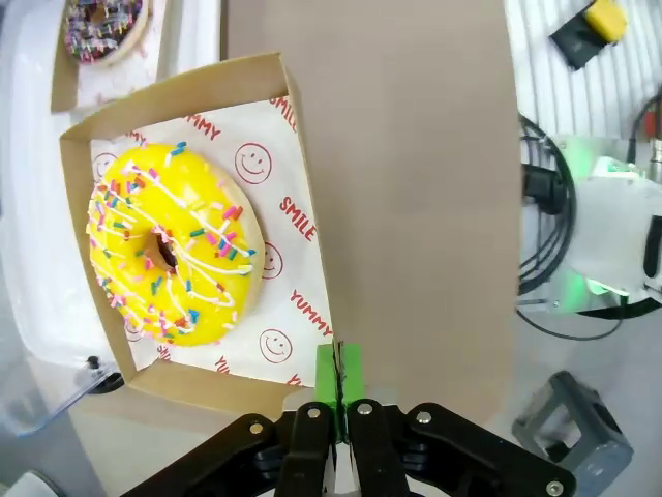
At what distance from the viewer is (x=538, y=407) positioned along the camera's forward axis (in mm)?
1226

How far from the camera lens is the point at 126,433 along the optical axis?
1.488 metres

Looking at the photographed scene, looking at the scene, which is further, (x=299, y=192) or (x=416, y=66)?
(x=416, y=66)

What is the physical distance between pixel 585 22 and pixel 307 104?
420mm

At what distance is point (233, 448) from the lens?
0.283 ft

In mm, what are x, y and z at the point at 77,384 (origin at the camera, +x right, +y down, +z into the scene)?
(-243, 126, 287)

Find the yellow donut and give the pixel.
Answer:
(171, 242)

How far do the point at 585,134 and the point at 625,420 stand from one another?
1.612 metres

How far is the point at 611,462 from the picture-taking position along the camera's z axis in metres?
0.875

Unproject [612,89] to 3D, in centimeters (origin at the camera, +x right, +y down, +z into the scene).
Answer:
(40.0, -23.2, 38.3)

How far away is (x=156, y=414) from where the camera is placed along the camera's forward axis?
369mm

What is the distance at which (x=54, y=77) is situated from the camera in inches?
10.21

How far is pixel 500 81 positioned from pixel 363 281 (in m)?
0.211

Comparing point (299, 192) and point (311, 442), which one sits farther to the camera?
point (299, 192)

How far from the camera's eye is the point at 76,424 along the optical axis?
1525 mm

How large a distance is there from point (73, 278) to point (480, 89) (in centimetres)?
43.4

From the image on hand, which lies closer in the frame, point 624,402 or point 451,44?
point 451,44

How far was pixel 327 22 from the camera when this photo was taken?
0.894 feet

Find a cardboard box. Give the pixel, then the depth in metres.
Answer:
(185, 97), 0.144 metres
